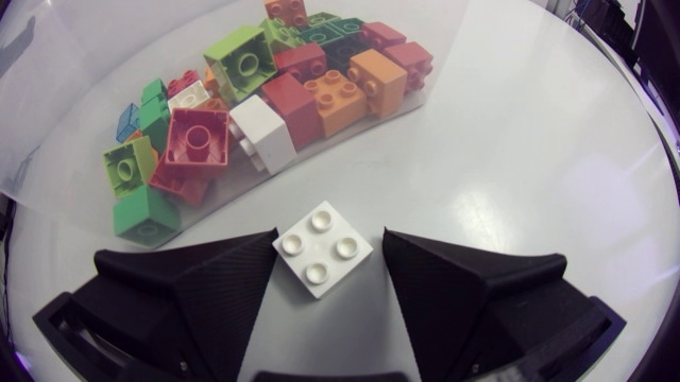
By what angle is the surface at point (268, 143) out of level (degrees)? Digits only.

88

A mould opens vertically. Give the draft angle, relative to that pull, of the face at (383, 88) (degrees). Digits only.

2

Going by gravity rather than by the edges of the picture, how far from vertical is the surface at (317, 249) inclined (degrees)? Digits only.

82

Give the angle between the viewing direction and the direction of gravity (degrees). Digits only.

26

